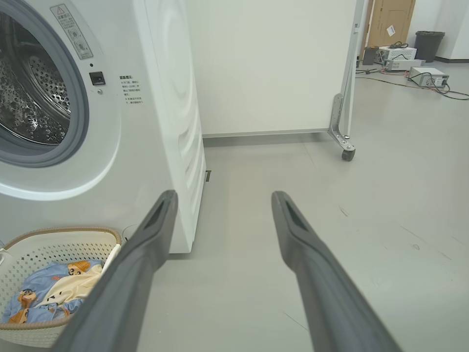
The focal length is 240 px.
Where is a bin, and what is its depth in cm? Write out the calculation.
Position in the image: (428, 44)
Opposite edges: (414, 45), (438, 47)
Size in the image = sqrt((438 - 414)^2 + (47 - 45)^2) = 24 px
Physical size ≈ 21.8 cm
Distance from the camera = focal length * physical size / size in the image = 240 * 21.8 / 24 = 218.0 cm
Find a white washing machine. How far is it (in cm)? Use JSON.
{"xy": [157, 122], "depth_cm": 39.6}
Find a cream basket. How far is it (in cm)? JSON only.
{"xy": [30, 244], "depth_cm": 51.5}
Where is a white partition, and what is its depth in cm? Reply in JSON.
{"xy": [274, 63], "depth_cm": 87.3}
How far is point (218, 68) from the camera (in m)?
0.883
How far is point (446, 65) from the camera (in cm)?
214.9
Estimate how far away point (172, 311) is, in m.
0.487
